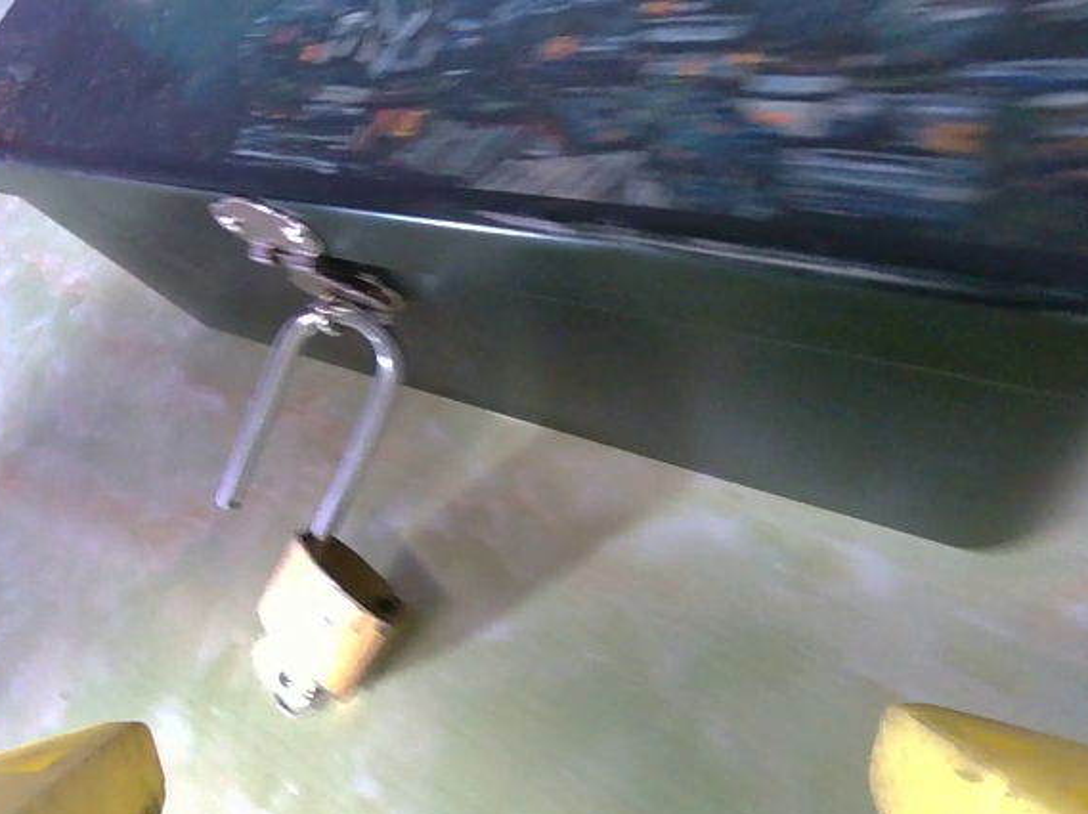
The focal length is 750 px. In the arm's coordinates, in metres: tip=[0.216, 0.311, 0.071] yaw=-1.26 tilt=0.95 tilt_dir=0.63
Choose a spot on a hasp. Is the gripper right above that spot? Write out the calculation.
Hasp: at (295, 239)
Where the gripper would land: (641, 770)
Error right in the image ≈ -0.026 m
Error up in the image ≈ 0.077 m
Image right, in the arm's axes = (cos(yaw), sin(yaw)) = (cos(-1.26), sin(-1.26)) = (0.306, -0.952)
Image up, in the arm's axes = (-sin(yaw), cos(yaw)) = (0.952, 0.306)
Move = error right * image right + error up * image up = -0.026 * (0.306, -0.952) + 0.077 * (0.952, 0.306) = (0.065, 0.048) m
New position = tip + move = (0.216, 0.311) + (0.065, 0.048) = (0.281, 0.359) m
Distance to move = sqrt(0.065^2 + 0.048^2) = 0.081 m
Lined up (within 0.02 m)? 0.081 >= 0.02, so no
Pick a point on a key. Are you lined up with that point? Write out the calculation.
Key: at (291, 688)
Where the gripper would land: (641, 770)
Error right in the image ≈ -0.081 m
Error up in the image ≈ 0.022 m
Image right, in the arm's axes = (cos(yaw), sin(yaw)) = (cos(-1.26), sin(-1.26)) = (0.306, -0.952)
Image up, in the arm's axes = (-sin(yaw), cos(yaw)) = (0.952, 0.306)
Move = error right * image right + error up * image up = -0.081 * (0.306, -0.952) + 0.022 * (0.952, 0.306) = (-0.004, 0.084) m
New position = tip + move = (0.216, 0.311) + (-0.004, 0.084) = (0.212, 0.395) m
Distance to move = sqrt((-0.004)^2 + 0.084^2) = 0.084 m
Lined up (within 0.02 m)? 0.084 >= 0.02, so no
